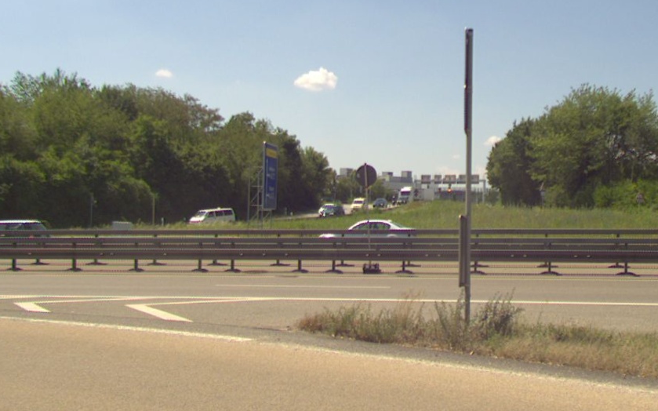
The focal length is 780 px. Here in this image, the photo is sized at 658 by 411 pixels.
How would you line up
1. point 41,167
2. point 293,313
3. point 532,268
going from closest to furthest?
point 293,313 < point 532,268 < point 41,167

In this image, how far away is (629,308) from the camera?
11454mm

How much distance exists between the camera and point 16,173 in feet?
239

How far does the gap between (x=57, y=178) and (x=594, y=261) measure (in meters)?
65.7

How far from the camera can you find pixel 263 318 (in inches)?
399

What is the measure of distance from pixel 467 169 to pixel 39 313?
677 centimetres

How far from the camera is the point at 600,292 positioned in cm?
1504

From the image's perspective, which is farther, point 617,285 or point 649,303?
point 617,285

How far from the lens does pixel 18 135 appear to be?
77191 millimetres

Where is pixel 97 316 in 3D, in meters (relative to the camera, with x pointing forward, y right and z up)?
(10.65, -3.07, -1.44)

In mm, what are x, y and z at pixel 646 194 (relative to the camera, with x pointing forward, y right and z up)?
(76661, 31863, 1022)

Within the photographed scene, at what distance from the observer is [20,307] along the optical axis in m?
12.3

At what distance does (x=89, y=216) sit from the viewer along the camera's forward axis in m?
79.3

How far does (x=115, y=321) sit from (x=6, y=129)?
74723 millimetres

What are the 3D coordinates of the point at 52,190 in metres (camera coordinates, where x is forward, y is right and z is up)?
(77.54, -26.71, 1.38)

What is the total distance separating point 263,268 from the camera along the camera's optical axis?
912 inches

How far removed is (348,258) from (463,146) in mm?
13597

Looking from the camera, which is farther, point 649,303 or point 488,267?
point 488,267

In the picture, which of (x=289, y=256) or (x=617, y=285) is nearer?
(x=617, y=285)

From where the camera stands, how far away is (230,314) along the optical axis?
1075 cm

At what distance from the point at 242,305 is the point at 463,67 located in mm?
5432

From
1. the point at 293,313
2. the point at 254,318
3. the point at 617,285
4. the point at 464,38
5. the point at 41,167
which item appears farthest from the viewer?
the point at 41,167

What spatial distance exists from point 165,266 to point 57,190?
57.6 metres
